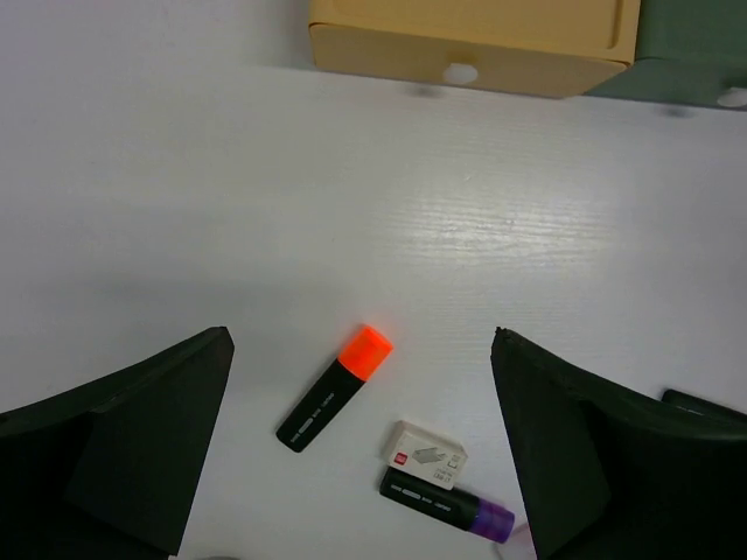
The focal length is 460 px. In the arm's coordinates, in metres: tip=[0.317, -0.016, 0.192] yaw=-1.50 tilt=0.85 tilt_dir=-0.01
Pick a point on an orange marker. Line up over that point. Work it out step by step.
Orange marker: pixel (335, 386)
Where the gripper would land: (344, 299)
Offset right in the image ≈ -0.007 m
Offset up in the image ≈ -0.060 m
Image right, in the arm's axes = (cos(yaw), sin(yaw)) = (cos(-1.50), sin(-1.50)) = (0.071, -0.997)
Image up, in the arm's axes = (-sin(yaw), cos(yaw)) = (0.997, 0.071)
Move = offset right · image right + offset up · image up = -0.007 · (0.071, -0.997) + (-0.060) · (0.997, 0.071) = (-0.060, 0.003) m
New position = tip + move = (0.317, -0.016) + (-0.060, 0.003) = (0.257, -0.013) m
Length of the move = √((-0.060)² + 0.003²) = 0.060 m
Lined up before moving (within 0.02 m)? 0.060 ≥ 0.02, so no
